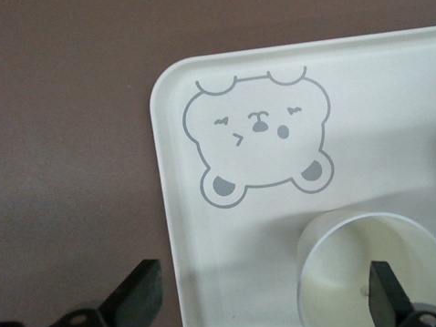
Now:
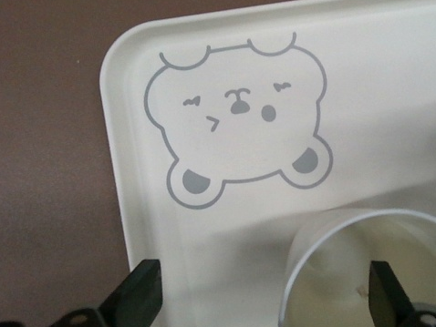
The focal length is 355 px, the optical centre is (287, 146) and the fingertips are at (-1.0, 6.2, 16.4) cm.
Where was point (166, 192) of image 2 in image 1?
[200, 194]
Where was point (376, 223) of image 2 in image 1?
[366, 222]
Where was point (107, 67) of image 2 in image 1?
[155, 94]
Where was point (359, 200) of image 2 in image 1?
[354, 204]
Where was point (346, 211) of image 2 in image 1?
[343, 212]
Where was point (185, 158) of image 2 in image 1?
[215, 167]
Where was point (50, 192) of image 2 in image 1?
[106, 193]
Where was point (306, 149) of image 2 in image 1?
[312, 162]
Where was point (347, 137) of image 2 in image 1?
[346, 153]
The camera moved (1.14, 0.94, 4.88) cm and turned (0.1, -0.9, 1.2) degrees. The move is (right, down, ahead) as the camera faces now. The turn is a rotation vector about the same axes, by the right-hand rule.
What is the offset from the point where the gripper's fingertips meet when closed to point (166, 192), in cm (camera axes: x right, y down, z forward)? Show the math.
Match in image 1: (200, 194)
Lens distortion: small
Without the rotation = (200, 194) rotated by (-0.1, 0.9, -1.2) degrees = (207, 196)
Parallax in x = 207 - 166 = 41 px
Pixels from centre = 207 - 287 = -80 px
Depth = (focal length * move right - pixels from centre * move ahead) / parallax = (355 * 1.14 - (-80) * 4.88) / 41 = (404.7 - (-390.4)) / 41 = 795.1 / 41 = 19.4 cm
Right of the camera = (x - centre x) * depth / focal length = (166 - 287) * 19.4 / 355 = -6.6 cm
Down from the camera = (y - centre y) * depth / focal length = (192 - 146) * 19.4 / 355 = 2.5 cm
Offset = (right, down, depth) - fingertips = (-6.6, 2.5, 19.4) - (-1.0, 6.2, 16.4) = (-5.6, -3.7, 3.0) cm
Between the fingers? no
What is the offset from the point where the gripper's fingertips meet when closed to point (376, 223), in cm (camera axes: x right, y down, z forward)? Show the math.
Match in image 1: (366, 222)
Lens distortion: small
Without the rotation = (366, 222) rotated by (-0.1, 0.9, -1.2) degrees = (373, 221)
Parallax in x = 373 - 376 = -3 px, too small to triangulate
Estimated depth: about 19.7 cm
Right of the camera = (x - centre x) * depth / focal length = (376 - 287) * 19.7 / 355 = 4.9 cm
Down from the camera = (y - centre y) * depth / focal length = (223 - 146) * 19.7 / 355 = 4.3 cm
Offset = (right, down, depth) - fingertips = (4.9, 4.3, 19.7) - (-1.0, 6.2, 16.4) = (5.9, -1.9, 3.3) cm
Between the fingers? no
